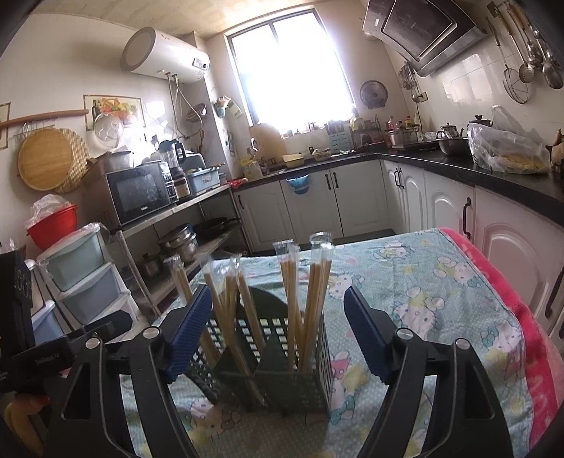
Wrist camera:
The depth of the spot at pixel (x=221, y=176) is 1.866 m.
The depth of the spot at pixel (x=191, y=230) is 1.371 m.
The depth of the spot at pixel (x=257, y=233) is 1.963 m.
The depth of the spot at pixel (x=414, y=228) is 1.079 m.
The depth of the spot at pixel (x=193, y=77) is 1.657 m.
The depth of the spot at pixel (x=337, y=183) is 1.663 m.
